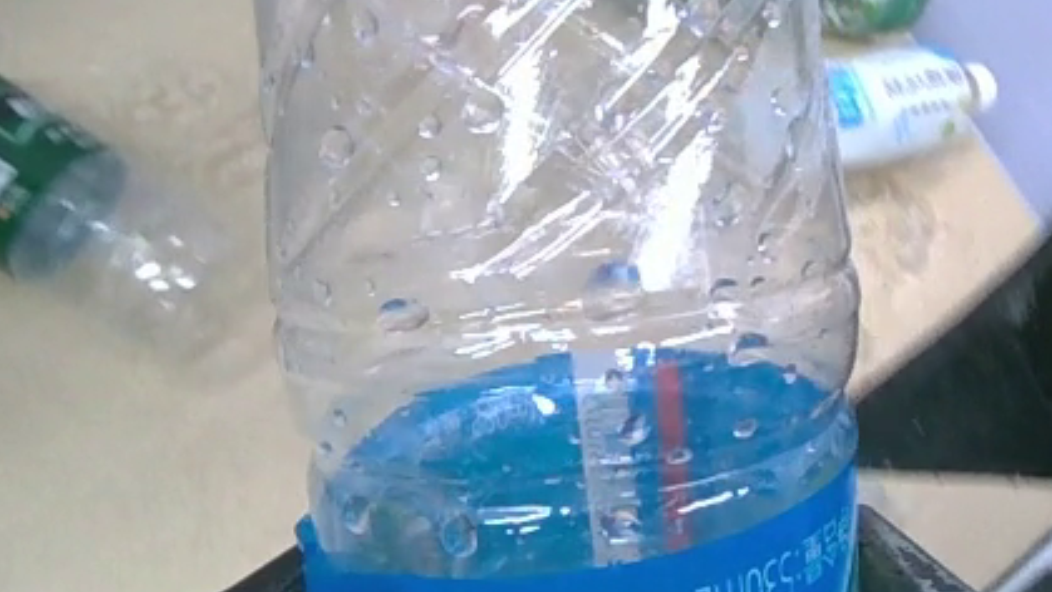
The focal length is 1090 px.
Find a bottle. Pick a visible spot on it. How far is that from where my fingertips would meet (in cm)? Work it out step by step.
Where the fingertips would meet: pixel (619, 525), depth ~ 14.8 cm
Bottle: pixel (566, 282), depth ~ 9.1 cm
Forward = object depth - fingertip depth = 9.1 - 14.8 = -5.7 cm
Right of the fingertips ~ -0.2 cm
Down from the fingertips ~ -3.0 cm
Total distance = sqrt(forward**2 + right**2 + down**2) = sqrt((-5.7)**2 + (-0.2)**2 + (-3.0)**2) = 6.4 cm
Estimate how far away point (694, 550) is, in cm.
8.9
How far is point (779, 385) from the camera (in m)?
0.10
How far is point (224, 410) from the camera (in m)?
0.45
